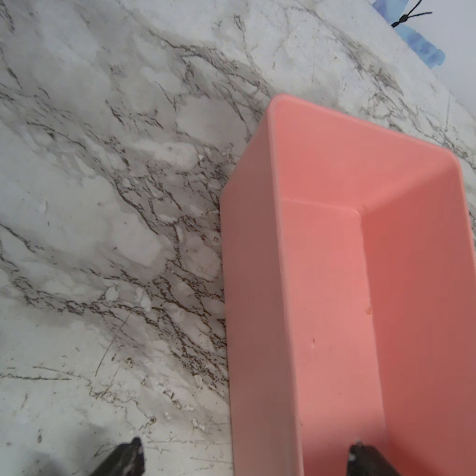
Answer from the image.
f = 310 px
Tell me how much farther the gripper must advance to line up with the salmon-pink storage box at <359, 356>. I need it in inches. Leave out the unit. 5.5
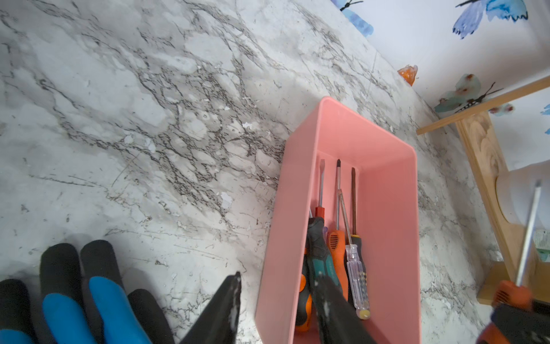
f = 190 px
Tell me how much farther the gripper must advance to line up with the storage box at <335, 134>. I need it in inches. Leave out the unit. 6.7
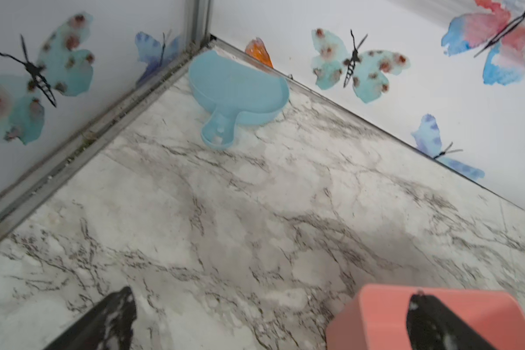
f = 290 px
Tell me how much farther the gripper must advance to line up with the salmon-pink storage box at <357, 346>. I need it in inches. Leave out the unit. 2.5
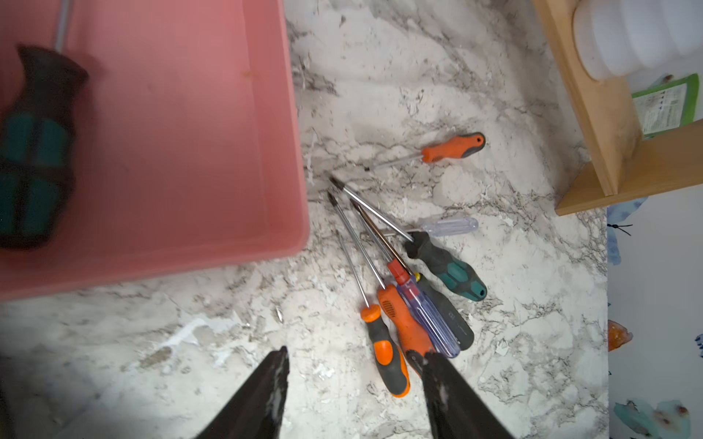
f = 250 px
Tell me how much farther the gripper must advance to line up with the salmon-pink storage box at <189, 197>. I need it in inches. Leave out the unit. 4.1
